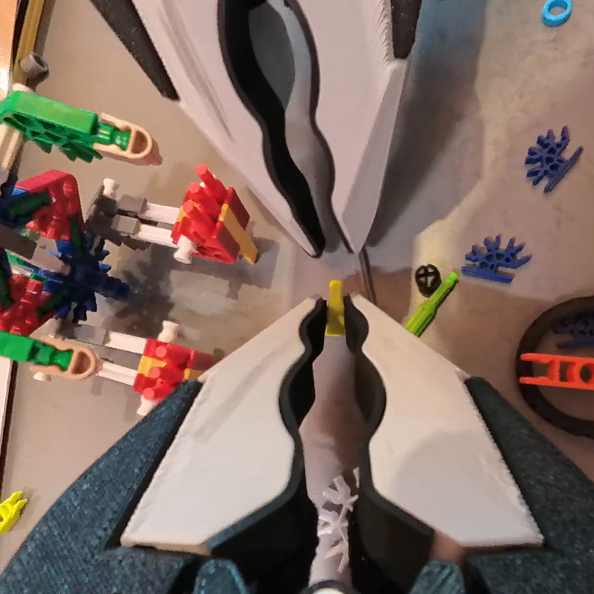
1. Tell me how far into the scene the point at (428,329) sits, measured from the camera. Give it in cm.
roughly 14.9 cm
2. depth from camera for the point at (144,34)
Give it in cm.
roughly 12.2 cm
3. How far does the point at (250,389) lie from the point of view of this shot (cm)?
roughly 9.2 cm
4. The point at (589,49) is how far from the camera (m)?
roughly 0.150 m
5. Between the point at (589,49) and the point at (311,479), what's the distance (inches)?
roughly 7.2 in
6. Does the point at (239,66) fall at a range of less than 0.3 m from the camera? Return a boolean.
true
